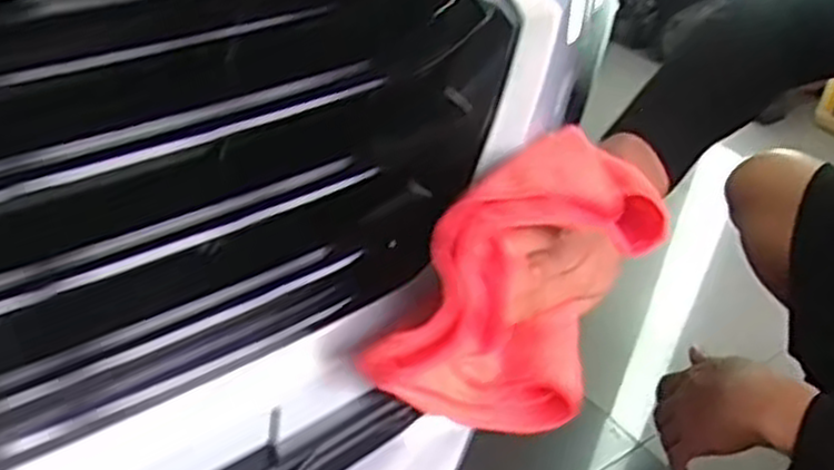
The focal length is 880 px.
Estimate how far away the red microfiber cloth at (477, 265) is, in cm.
47.7
